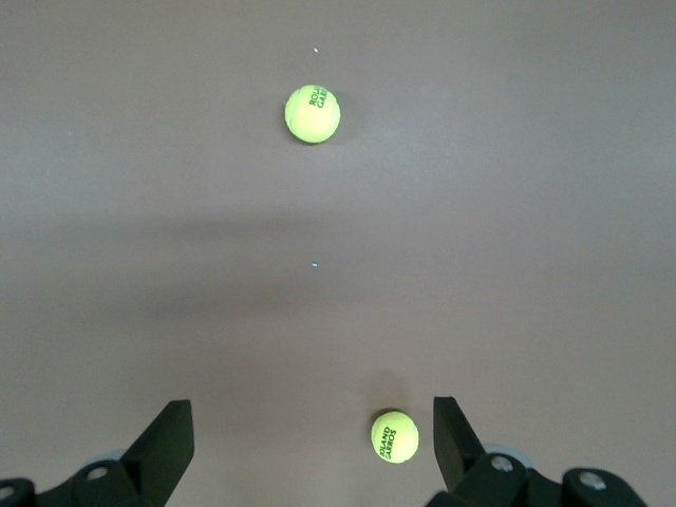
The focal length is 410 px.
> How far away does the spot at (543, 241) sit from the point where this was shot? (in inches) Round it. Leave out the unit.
23
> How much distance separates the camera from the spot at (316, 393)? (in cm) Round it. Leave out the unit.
61
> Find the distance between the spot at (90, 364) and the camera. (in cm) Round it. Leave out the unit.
59
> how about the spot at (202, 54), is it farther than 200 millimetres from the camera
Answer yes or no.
yes
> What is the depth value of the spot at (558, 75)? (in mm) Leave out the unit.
546
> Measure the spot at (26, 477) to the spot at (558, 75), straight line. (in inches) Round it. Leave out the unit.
38
